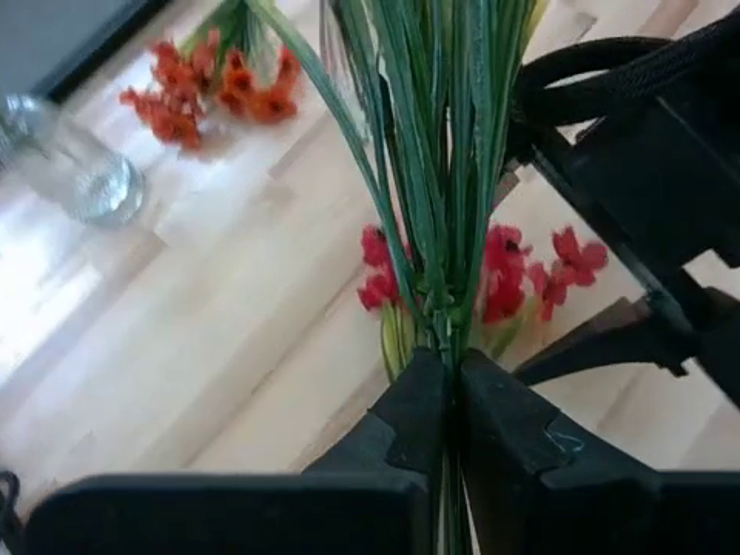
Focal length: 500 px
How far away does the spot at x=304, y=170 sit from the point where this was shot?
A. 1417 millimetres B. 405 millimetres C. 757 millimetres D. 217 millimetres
B
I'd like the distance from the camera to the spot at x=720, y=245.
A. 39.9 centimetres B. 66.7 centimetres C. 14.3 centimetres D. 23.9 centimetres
C
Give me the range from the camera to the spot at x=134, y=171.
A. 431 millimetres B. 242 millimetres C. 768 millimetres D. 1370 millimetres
A
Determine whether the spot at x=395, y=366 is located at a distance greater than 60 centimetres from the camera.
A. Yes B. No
B
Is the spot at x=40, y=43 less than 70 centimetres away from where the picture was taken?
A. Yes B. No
A
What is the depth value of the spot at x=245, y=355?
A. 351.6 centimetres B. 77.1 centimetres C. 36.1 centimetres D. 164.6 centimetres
C
